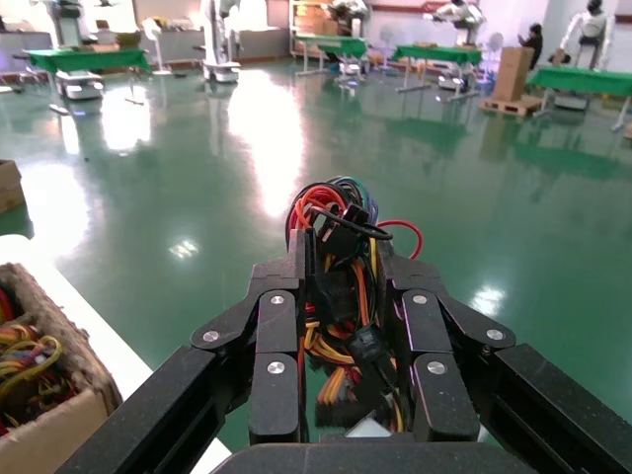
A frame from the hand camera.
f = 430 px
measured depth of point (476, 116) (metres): 5.72
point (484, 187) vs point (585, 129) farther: point (585, 129)
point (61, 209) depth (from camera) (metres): 2.70
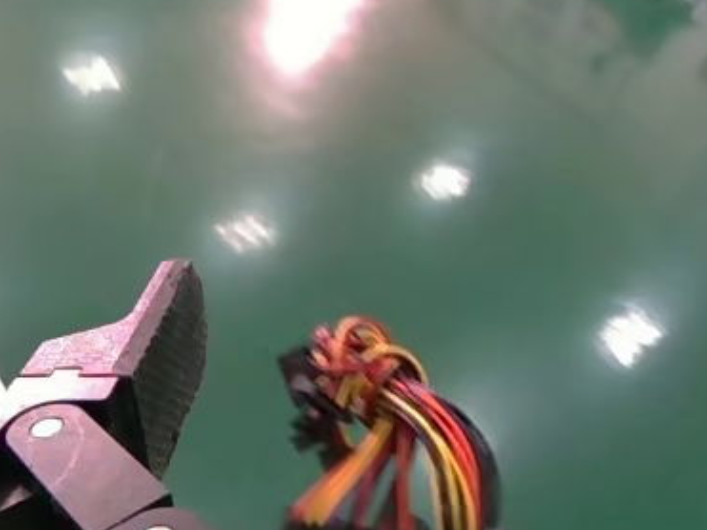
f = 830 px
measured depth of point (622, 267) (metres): 2.45
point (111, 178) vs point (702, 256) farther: point (702, 256)
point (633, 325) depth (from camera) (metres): 2.25
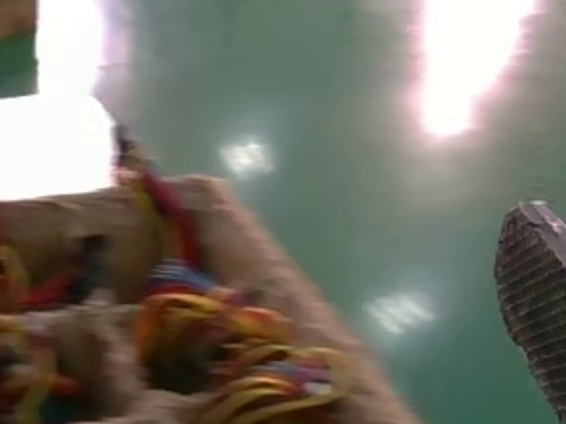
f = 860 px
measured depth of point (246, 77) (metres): 2.98
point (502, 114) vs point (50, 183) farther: point (502, 114)
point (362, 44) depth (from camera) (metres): 3.36
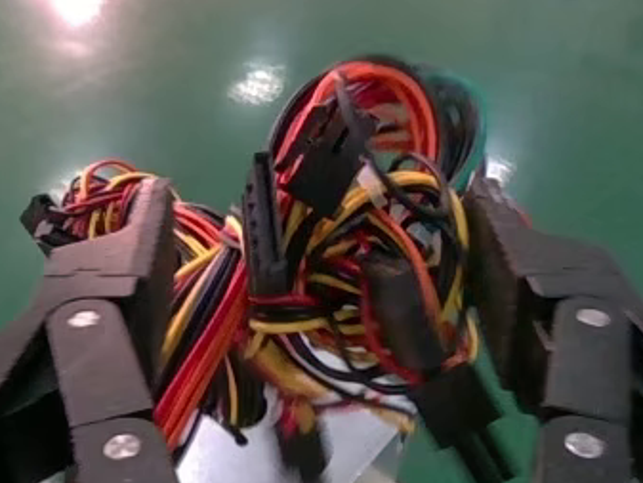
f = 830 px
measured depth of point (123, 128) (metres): 2.14
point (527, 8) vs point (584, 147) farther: point (527, 8)
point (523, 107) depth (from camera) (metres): 2.60
